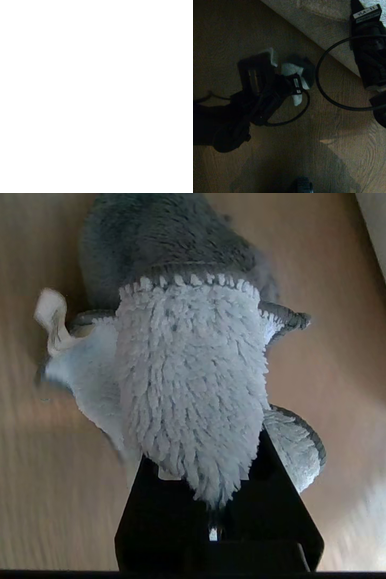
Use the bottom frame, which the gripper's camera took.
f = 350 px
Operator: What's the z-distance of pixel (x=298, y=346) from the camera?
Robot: 279 millimetres
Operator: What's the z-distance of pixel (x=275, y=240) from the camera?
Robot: 231 millimetres
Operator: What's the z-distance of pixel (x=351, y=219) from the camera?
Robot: 247 millimetres
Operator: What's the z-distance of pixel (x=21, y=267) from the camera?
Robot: 169 millimetres
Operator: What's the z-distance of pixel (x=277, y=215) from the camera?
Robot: 224 millimetres
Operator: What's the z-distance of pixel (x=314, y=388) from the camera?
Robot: 303 millimetres
